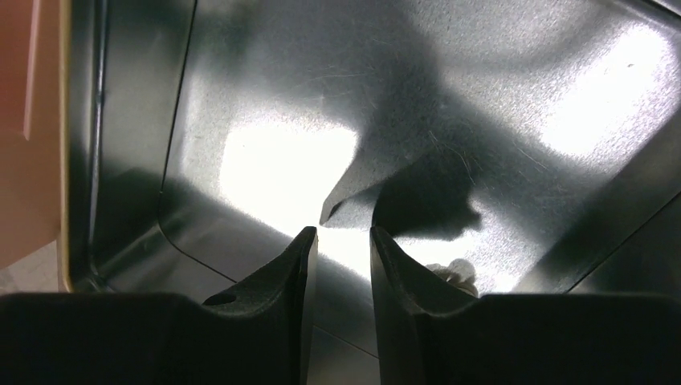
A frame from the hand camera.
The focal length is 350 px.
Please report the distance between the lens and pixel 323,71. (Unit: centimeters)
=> 13.0 cm
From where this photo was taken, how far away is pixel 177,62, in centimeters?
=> 13.8 cm
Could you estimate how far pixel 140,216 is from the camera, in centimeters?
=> 16.5 cm
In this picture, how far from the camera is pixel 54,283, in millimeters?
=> 244 mm
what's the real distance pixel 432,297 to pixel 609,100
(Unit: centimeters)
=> 9.2 cm
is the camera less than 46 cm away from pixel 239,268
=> Yes
